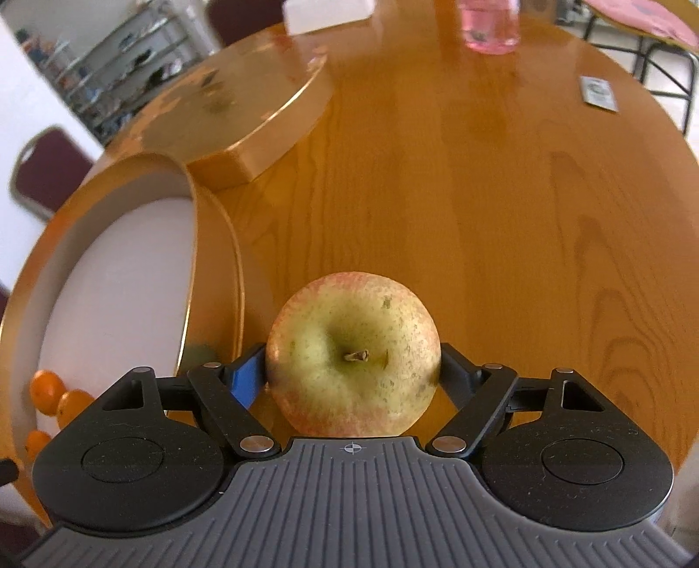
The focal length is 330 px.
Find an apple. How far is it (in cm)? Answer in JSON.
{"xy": [353, 355], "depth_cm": 10.9}
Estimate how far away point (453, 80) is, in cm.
30.0
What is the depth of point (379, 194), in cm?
24.4
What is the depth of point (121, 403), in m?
0.067
